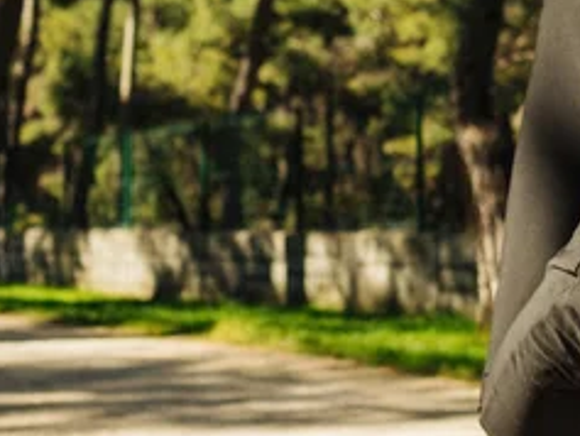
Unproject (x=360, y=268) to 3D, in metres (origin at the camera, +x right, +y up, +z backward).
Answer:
(0.66, -0.46, -14.44)

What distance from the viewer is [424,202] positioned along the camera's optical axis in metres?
13.7

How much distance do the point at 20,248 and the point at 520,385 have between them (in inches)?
826

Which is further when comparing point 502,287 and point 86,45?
point 86,45

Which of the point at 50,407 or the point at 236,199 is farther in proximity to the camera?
the point at 236,199

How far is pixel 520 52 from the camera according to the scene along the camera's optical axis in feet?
98.0

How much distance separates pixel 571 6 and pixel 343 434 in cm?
502

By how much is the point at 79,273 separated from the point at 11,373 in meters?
11.2

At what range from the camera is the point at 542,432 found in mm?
2004

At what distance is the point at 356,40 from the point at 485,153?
898 inches

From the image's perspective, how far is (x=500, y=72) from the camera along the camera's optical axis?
96.6ft

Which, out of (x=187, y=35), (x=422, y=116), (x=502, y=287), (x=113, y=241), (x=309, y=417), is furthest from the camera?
(x=187, y=35)

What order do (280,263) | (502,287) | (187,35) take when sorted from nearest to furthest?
1. (502,287)
2. (280,263)
3. (187,35)

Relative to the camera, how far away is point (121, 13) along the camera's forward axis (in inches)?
2061

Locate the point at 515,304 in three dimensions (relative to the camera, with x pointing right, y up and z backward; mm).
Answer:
(297, -115, -2055)

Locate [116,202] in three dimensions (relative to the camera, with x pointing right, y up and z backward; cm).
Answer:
(-219, 20, -1996)

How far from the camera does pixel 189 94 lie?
138 ft

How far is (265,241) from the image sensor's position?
52.5ft

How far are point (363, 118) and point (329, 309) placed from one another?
5.85 ft

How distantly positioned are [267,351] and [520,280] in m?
8.54

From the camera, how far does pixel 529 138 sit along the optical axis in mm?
2041

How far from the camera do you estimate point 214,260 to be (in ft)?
55.8

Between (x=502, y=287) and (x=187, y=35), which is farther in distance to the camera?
(x=187, y=35)
